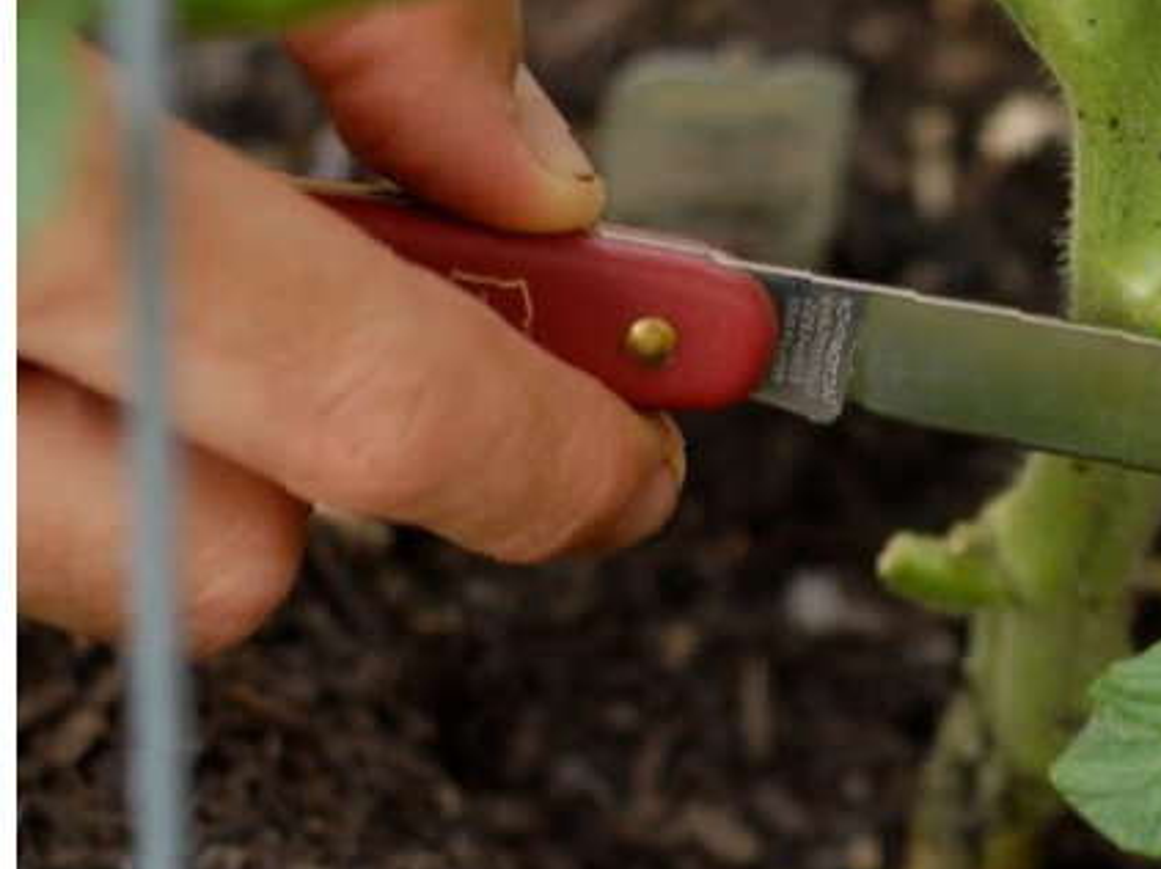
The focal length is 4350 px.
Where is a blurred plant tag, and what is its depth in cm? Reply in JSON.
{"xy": [730, 149], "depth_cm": 69.0}
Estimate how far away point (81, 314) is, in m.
0.40
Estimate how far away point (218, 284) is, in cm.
39.8
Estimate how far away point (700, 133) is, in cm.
69.5
